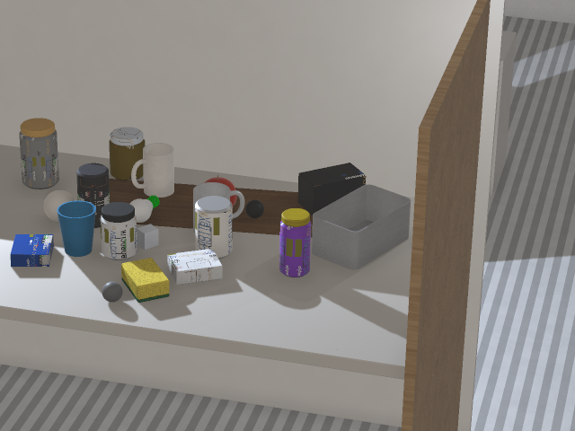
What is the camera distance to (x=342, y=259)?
131.64 inches

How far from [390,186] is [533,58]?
8.827ft

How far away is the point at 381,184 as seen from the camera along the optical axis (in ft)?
12.94

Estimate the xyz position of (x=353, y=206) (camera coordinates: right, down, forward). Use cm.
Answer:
(13.7, -1.8, 347.4)

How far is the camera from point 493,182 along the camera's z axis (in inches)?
212.61

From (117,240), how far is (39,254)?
0.15 meters

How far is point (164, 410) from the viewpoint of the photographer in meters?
4.28

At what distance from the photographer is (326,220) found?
3.41 meters

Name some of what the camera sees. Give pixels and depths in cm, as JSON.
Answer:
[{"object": "block", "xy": [147, 236], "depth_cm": 339.4}, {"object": "bin", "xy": [356, 217], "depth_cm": 349.5}]

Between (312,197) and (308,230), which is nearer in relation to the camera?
(308,230)

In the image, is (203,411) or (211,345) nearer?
(211,345)

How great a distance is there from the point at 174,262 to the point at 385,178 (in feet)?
2.64

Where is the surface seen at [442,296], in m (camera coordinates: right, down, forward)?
(0.302, 0.158, 3.260)

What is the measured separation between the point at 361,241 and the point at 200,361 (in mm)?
1099

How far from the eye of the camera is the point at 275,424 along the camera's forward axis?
4238mm

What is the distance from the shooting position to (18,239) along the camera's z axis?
337.4 cm

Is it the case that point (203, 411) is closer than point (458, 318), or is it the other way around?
point (458, 318)

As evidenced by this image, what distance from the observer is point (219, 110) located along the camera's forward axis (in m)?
3.96
